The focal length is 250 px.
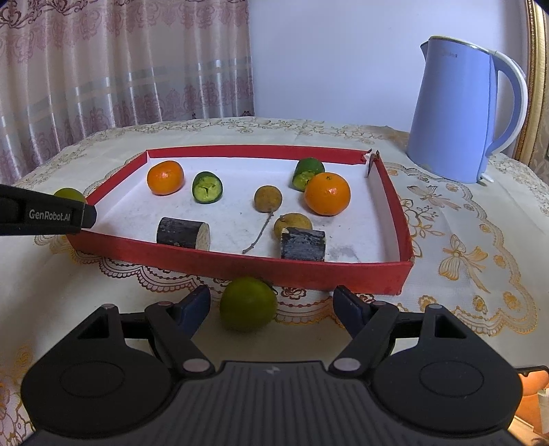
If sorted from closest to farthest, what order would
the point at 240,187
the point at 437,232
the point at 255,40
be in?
the point at 437,232
the point at 240,187
the point at 255,40

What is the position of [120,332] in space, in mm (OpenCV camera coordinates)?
(-48, 33, 66)

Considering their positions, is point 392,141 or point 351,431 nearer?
point 351,431

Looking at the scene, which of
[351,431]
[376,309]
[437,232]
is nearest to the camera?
[351,431]

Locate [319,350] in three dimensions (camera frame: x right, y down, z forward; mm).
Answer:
(29, 74, 143)

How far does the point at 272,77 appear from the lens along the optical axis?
43.43 inches

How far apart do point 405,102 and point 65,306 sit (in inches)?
45.37

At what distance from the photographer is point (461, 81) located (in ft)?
0.828

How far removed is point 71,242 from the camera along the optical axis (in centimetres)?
20.7

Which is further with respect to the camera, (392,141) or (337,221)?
(392,141)

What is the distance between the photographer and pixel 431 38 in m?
0.264

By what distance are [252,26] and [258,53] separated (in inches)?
6.25

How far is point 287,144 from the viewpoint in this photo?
42.3cm

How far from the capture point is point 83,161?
439 mm

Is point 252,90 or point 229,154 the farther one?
point 252,90

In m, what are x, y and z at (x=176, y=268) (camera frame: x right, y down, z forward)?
(-0.074, 0.031, 0.189)

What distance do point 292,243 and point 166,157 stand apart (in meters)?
0.261

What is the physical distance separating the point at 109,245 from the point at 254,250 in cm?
12.8

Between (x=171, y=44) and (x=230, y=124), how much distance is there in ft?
2.152

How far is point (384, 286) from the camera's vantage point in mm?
164

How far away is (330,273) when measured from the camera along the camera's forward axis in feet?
0.525

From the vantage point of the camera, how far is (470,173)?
318 mm

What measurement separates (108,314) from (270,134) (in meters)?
0.452
